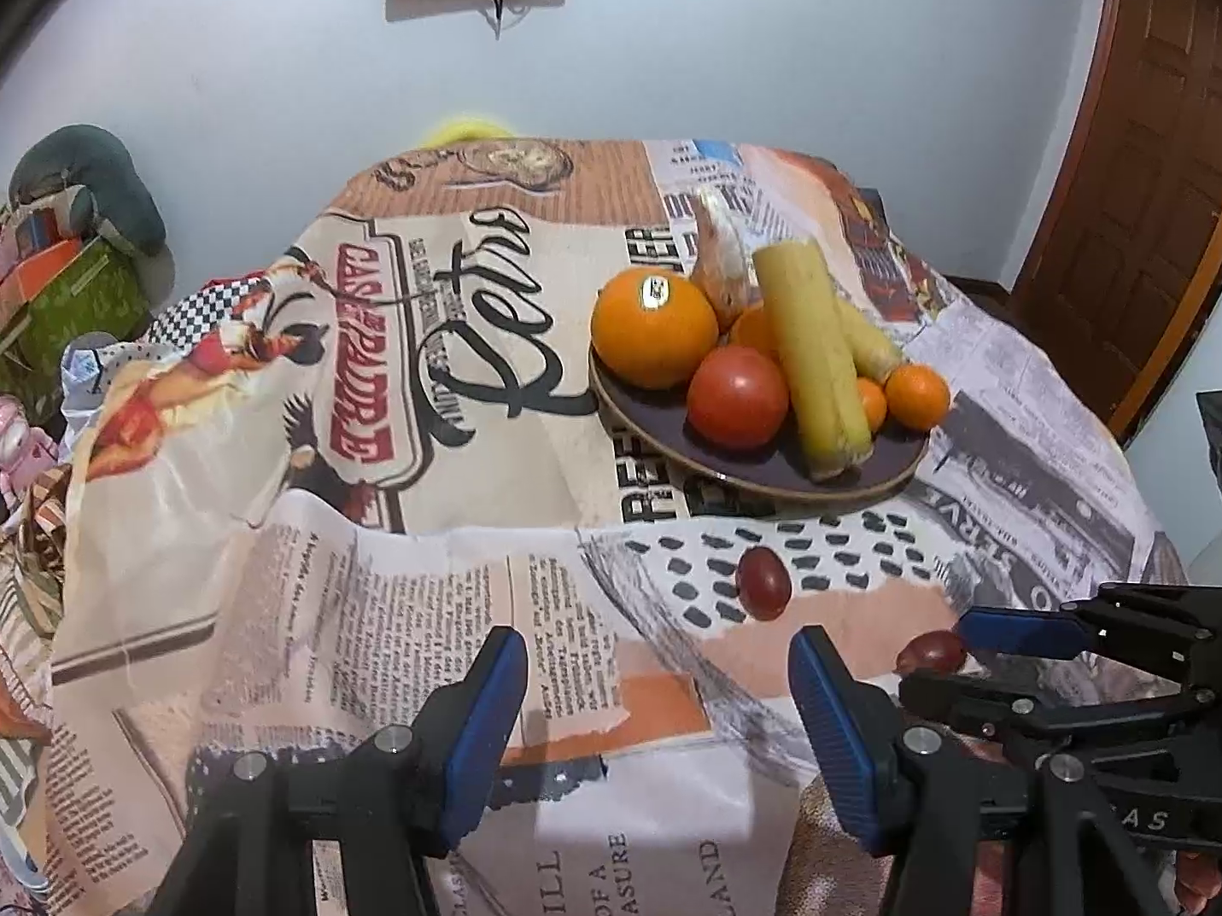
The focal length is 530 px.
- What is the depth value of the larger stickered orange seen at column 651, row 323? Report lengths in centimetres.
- 23.5 cm
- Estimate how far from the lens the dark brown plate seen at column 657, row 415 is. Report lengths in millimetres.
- 262 mm
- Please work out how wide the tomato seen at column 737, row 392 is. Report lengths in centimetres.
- 4.4 cm
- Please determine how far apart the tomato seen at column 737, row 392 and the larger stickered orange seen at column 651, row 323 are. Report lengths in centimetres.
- 5.3 cm
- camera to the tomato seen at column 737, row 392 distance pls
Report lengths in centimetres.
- 22.5 cm
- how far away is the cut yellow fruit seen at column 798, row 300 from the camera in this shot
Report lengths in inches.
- 8.4 in
